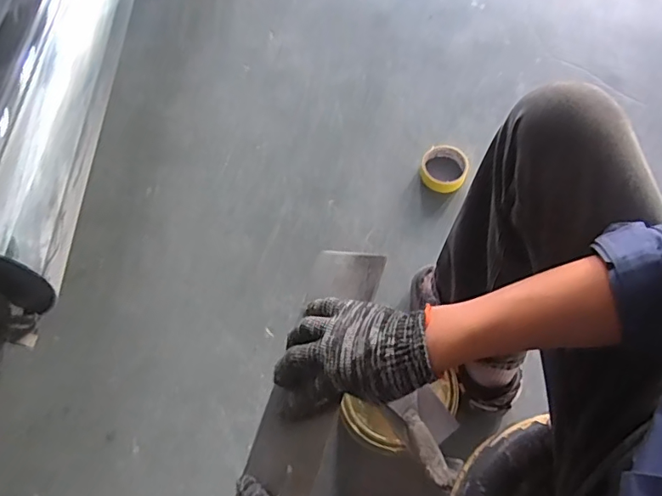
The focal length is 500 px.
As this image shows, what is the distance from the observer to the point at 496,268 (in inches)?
22.56

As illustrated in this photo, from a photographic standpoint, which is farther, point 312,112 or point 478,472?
point 312,112

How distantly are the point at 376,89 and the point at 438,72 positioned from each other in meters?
0.165

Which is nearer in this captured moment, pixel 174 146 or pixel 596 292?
pixel 596 292

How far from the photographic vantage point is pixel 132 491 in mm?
747

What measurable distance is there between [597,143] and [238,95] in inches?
30.87

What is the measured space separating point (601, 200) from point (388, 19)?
84.4 centimetres

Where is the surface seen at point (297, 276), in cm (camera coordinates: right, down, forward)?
(-5.5, 4.8, 85.4)

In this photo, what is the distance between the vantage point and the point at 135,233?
2.939 feet

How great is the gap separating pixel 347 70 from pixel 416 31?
206mm

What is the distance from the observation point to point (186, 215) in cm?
94.0

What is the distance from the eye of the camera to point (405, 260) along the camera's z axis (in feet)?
2.893

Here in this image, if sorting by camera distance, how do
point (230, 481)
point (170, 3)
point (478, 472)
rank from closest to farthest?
point (478, 472)
point (230, 481)
point (170, 3)

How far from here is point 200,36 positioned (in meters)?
1.121

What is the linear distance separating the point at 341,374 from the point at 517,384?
0.371 m

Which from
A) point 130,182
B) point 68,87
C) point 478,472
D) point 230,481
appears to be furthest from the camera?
point 130,182

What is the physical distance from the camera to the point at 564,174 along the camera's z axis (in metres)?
0.452

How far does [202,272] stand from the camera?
0.869 m

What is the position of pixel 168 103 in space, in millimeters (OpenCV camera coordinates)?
(-330, -297, 1057)

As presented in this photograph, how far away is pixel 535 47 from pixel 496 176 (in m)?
0.733

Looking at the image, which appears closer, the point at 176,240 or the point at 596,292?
the point at 596,292

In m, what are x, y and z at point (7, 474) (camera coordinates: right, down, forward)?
(-0.471, 0.331, 0.774)

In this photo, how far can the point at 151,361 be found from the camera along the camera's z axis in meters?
0.821
